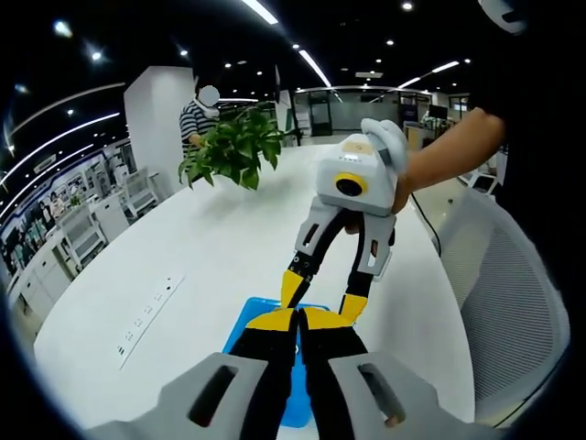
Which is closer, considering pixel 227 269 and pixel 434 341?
pixel 434 341

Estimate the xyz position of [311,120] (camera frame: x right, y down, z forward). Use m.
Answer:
(0.471, -3.196, 5.567)

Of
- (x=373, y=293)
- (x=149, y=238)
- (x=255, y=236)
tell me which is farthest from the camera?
(x=149, y=238)

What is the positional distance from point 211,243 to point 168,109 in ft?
10.342

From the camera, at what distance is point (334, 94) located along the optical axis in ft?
16.388

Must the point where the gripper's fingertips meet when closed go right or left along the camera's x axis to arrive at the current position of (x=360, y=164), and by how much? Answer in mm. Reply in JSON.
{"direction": "right", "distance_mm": 45}

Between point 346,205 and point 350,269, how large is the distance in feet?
0.703

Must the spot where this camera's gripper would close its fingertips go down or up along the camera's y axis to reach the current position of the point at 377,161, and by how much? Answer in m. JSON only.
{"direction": "up", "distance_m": 0.104}

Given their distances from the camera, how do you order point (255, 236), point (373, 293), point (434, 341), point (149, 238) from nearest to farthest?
point (434, 341), point (373, 293), point (255, 236), point (149, 238)

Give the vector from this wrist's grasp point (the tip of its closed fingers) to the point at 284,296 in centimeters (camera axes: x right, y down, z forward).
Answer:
(-1.6, 1.7, 6.8)

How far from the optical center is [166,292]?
1.124ft

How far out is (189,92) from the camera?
252.9cm

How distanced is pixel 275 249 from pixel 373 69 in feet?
18.811

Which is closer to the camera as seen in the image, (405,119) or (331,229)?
(331,229)

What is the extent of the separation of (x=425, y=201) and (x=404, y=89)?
4485 mm

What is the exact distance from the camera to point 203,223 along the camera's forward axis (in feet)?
2.027

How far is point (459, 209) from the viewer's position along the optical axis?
0.328 metres

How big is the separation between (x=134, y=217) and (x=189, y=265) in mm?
2307

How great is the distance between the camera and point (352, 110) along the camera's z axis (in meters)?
5.115

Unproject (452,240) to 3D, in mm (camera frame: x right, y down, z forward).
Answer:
(359, 45, 338)

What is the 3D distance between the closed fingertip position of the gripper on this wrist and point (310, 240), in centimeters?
9.3

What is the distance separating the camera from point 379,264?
167 millimetres

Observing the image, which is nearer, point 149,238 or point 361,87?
point 149,238

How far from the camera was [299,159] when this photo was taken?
1.244m

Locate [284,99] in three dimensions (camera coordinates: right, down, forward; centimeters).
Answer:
(-13.9, -133.7, 182.8)

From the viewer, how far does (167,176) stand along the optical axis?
8.211 ft

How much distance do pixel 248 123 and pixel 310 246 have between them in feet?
1.948
